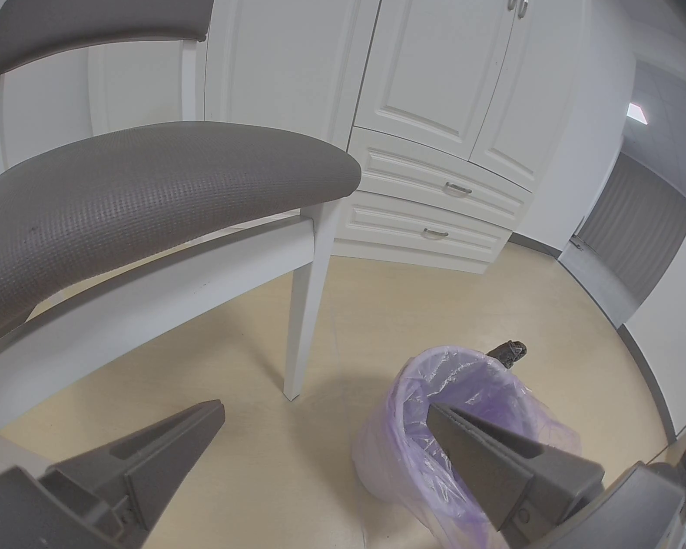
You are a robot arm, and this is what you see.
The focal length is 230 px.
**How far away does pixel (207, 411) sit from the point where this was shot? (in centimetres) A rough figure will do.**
7

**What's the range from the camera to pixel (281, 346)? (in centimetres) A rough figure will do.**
51

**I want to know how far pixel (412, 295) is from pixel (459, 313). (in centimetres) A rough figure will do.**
19

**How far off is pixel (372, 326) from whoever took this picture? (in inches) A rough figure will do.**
25

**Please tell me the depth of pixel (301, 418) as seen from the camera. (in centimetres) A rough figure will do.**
38

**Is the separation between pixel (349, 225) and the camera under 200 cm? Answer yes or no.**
Yes

